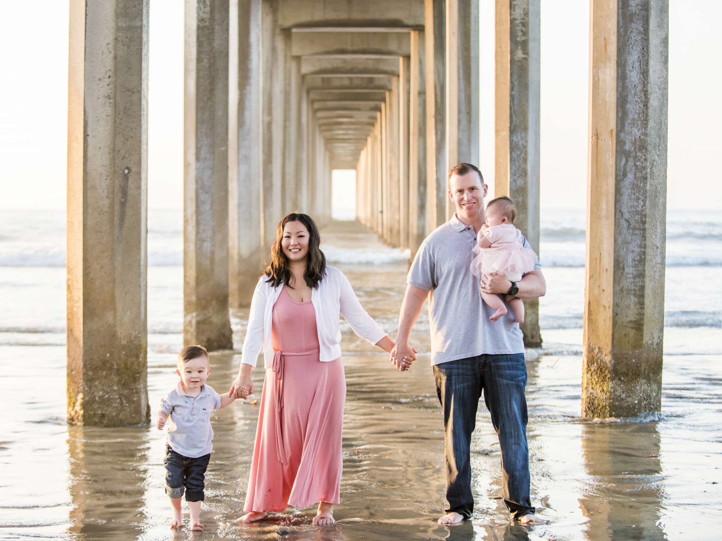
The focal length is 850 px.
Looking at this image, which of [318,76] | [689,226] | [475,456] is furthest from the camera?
[689,226]

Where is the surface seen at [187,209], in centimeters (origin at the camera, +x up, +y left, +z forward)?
(64, 182, 887)

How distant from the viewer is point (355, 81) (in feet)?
95.6

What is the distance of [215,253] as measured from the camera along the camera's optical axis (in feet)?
29.4

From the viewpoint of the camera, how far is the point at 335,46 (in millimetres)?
22526

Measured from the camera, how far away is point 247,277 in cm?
1321

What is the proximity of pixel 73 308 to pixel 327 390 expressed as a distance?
239 centimetres

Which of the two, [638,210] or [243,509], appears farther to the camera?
[638,210]

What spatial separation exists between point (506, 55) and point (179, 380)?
5944mm

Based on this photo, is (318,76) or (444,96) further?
(318,76)

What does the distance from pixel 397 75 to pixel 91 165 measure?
73.3 ft

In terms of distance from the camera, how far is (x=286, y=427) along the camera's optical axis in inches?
148

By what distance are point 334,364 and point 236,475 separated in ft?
3.70

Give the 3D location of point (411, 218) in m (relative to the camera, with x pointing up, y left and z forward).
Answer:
(1.23, -1.19, 19.95)

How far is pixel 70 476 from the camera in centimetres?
446

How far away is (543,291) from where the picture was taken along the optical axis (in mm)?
3708

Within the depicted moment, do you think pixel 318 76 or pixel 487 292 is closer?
pixel 487 292

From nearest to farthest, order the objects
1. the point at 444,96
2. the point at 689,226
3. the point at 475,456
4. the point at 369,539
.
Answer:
the point at 369,539 < the point at 475,456 < the point at 444,96 < the point at 689,226

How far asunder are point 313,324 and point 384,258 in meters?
20.0

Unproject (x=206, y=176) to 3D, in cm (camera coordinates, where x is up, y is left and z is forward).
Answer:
(97, 160, 874)

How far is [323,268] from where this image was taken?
3827mm

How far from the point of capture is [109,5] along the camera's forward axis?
5303 mm

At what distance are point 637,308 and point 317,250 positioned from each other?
2656mm
